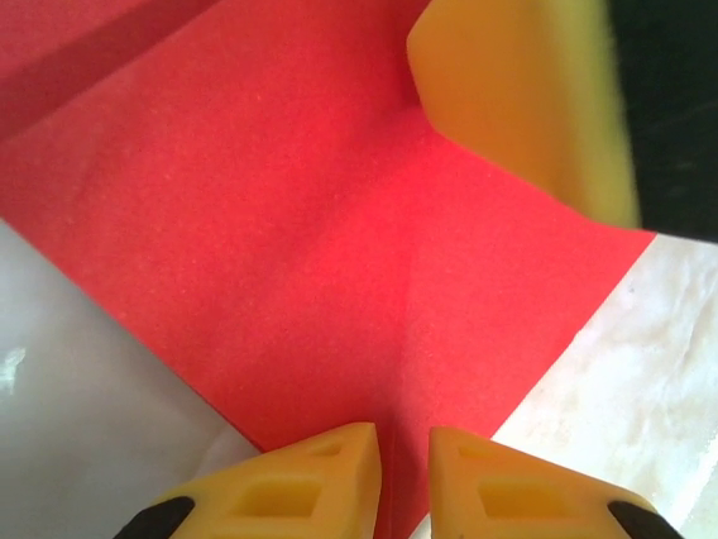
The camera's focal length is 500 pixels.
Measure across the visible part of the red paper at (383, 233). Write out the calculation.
Actual size ≈ 9.9 cm
Edges: (167, 38), (540, 376)
Size in the image = √((540 - 167)² + (376 - 38)²) = 503 px
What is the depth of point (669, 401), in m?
0.14
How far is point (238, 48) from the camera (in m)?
0.08
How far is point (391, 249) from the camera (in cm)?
9.7
